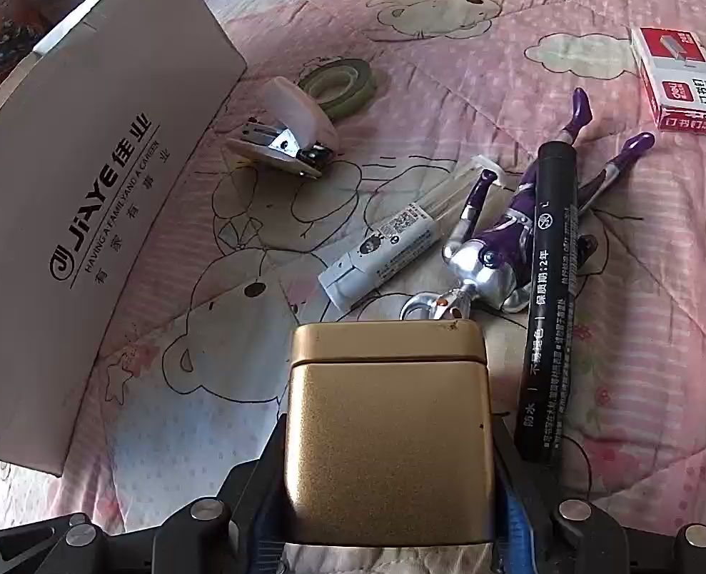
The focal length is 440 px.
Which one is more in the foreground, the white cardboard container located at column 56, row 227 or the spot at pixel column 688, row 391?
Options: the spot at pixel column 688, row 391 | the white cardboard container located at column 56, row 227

the spot at pixel column 688, row 391

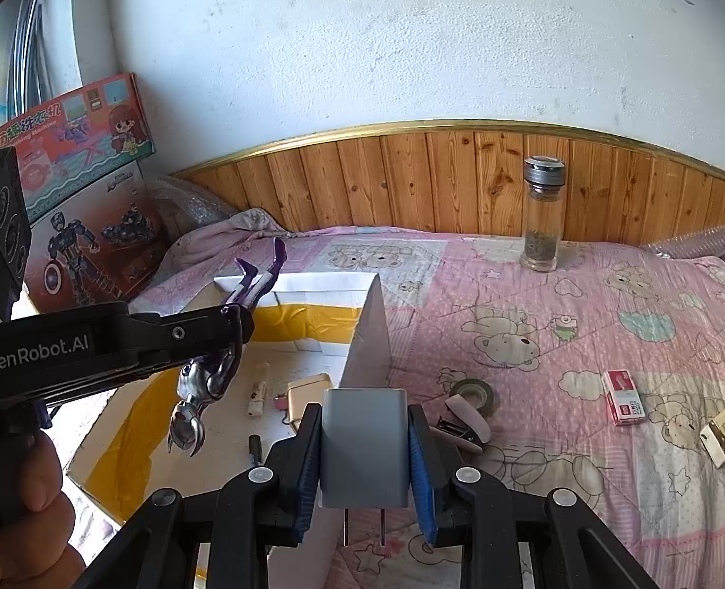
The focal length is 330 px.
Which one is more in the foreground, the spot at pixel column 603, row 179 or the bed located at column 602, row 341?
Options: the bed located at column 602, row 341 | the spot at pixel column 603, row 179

the bed located at column 602, row 341

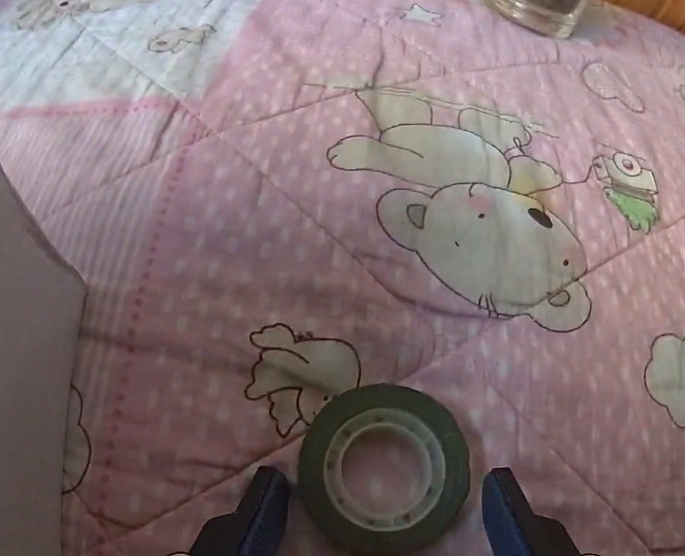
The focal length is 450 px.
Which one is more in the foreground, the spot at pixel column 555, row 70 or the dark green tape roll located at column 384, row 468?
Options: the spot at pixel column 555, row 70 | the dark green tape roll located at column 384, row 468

the dark green tape roll located at column 384, row 468

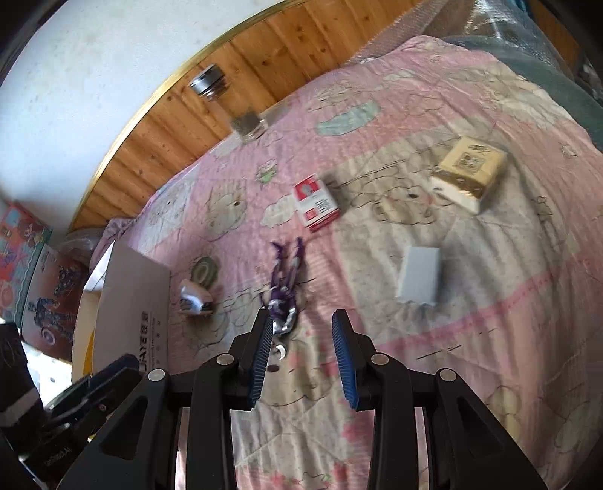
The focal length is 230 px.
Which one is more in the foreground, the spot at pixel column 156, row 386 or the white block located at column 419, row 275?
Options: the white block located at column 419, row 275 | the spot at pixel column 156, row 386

the spot at pixel column 156, row 386

